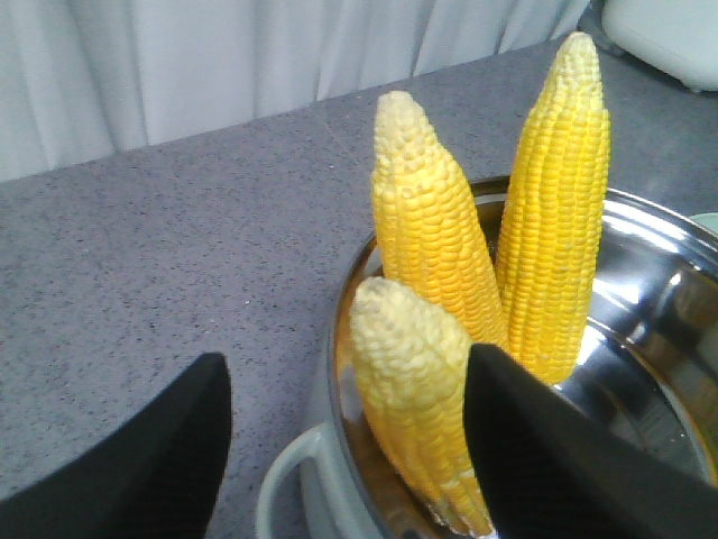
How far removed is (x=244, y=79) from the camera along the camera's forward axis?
1.737ft

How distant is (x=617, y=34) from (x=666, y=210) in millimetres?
472

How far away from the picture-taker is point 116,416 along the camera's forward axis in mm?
343

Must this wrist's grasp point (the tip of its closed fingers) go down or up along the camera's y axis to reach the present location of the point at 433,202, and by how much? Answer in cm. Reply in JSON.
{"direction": "up", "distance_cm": 4.8}

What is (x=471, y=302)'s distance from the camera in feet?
0.804

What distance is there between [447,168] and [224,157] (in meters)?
0.334

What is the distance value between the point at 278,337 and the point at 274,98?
275 millimetres

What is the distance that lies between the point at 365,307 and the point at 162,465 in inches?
3.54

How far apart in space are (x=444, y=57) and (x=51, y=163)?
1.451 feet

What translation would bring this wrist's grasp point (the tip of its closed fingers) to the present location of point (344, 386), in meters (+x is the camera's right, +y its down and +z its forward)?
(0.000, 0.024, 0.098)

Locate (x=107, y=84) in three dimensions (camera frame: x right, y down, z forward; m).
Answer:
(-0.198, -0.135, 0.471)

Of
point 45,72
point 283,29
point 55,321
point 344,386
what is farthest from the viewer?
point 283,29

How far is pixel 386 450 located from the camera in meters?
0.193

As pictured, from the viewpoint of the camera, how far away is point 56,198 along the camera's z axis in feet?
1.503

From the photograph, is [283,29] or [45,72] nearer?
[45,72]

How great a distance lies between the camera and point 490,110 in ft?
2.005

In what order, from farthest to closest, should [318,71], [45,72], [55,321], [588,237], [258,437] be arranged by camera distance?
[318,71] → [45,72] → [55,321] → [258,437] → [588,237]

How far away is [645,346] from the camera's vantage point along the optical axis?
0.323 m

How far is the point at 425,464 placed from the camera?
19.2 centimetres

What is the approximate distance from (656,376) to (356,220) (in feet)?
0.810

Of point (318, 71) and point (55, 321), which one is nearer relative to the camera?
point (55, 321)

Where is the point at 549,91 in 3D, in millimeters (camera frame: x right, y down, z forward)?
(94, -72, 260)

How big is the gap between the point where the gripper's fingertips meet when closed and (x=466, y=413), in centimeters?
2.6

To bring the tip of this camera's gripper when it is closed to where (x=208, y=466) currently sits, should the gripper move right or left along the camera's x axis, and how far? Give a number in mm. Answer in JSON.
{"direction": "left", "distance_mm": 25}

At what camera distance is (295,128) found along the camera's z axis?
0.554 metres

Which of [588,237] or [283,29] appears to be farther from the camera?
[283,29]

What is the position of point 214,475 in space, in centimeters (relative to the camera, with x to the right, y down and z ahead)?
(-2.5, 4.3, 10.7)
